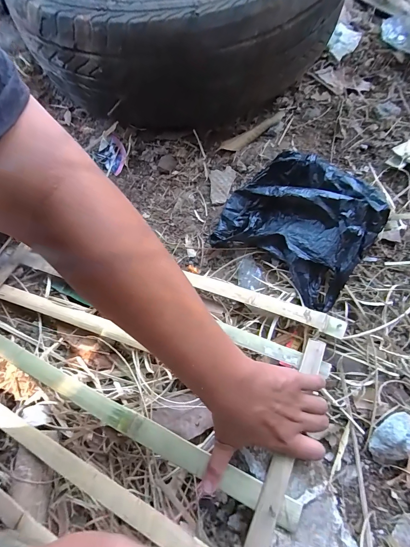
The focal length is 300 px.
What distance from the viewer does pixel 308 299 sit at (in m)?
0.423

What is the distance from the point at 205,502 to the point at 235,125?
590mm

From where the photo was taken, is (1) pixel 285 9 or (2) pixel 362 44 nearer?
(1) pixel 285 9

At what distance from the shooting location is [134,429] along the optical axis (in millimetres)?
341

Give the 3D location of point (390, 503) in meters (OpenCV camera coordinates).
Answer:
(0.215, 0.266, 0.345)

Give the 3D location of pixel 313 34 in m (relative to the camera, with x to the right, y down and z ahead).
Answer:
(0.171, -0.375, 0.479)

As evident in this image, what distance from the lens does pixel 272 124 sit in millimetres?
552

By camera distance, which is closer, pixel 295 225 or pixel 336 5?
pixel 295 225

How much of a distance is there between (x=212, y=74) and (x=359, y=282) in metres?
0.372

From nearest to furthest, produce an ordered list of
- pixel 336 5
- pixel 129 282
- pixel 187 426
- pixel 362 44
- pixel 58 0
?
pixel 129 282 < pixel 187 426 < pixel 58 0 < pixel 336 5 < pixel 362 44

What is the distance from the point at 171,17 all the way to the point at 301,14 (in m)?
0.193

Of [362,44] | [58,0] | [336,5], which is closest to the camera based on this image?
[58,0]

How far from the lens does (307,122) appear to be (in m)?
0.574

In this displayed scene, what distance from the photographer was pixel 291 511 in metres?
0.288

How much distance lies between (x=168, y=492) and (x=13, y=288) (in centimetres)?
36.9

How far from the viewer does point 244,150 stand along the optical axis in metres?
0.552

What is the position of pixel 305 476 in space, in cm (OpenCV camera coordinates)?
(10.5, 21.2, 31.1)

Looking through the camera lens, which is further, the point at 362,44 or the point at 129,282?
the point at 362,44

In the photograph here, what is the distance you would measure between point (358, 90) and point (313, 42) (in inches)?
6.60

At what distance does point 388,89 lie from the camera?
23.58 inches

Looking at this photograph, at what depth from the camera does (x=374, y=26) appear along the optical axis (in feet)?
2.140

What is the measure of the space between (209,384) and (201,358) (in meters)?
0.025

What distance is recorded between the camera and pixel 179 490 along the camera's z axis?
0.353 m
